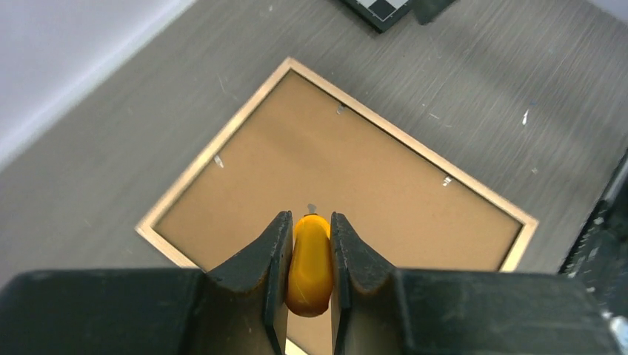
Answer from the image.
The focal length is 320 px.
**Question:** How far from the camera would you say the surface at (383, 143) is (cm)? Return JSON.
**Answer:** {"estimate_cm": 47.4}

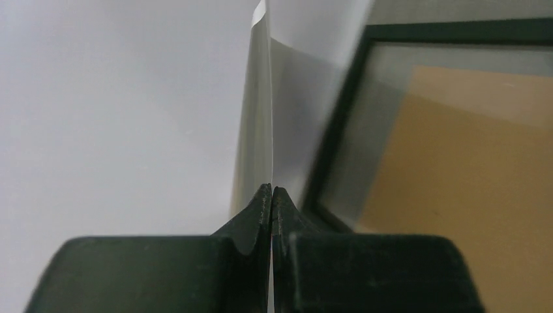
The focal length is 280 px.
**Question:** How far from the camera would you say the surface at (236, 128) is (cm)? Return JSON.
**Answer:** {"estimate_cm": 46.6}

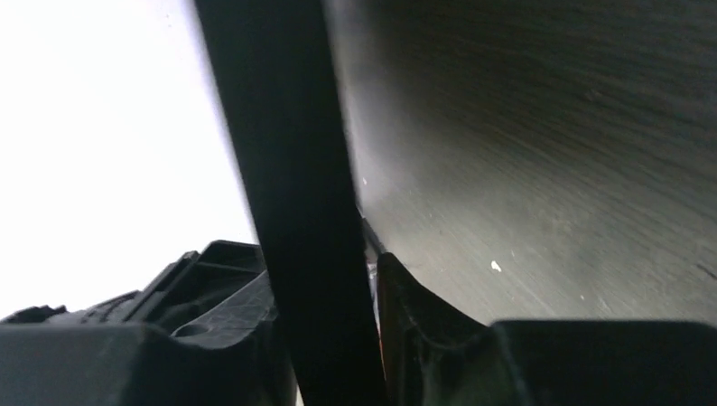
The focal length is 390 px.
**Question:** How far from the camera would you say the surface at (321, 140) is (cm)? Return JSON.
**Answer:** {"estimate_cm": 7.4}

